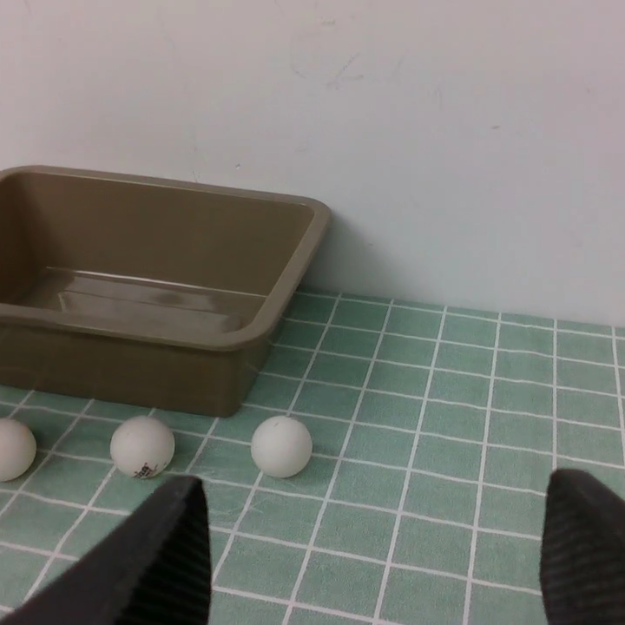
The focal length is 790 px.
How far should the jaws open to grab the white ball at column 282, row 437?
Edge to edge, the white ball at column 282, row 437 spans 4.0 cm.
